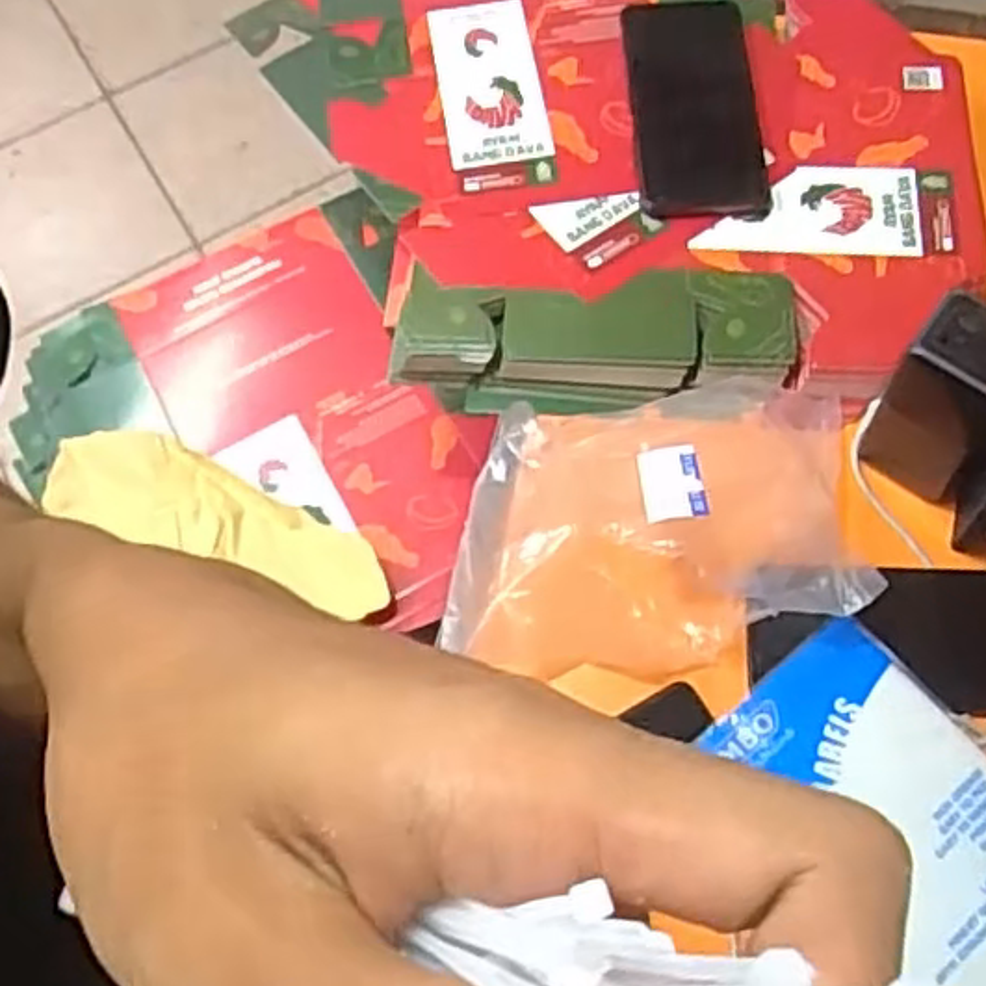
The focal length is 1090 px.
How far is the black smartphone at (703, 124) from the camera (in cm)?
71.4
